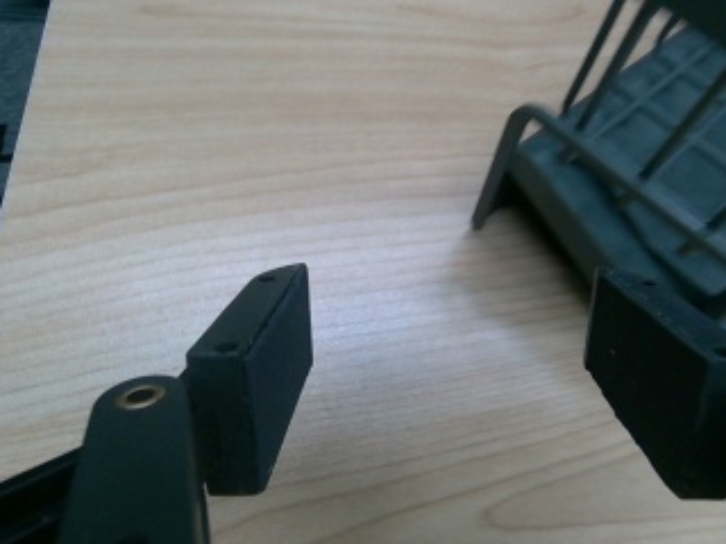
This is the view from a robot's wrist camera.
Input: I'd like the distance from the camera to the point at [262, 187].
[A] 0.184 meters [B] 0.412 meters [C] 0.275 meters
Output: [A] 0.184 meters
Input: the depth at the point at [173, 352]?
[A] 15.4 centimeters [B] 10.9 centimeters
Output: [A] 15.4 centimeters
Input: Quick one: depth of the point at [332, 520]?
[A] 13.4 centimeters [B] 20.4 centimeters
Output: [A] 13.4 centimeters
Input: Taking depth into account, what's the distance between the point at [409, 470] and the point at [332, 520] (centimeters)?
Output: 2.5 centimeters
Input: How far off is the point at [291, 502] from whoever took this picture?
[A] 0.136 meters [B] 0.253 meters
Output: [A] 0.136 meters
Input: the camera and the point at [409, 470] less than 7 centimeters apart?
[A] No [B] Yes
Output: [A] No
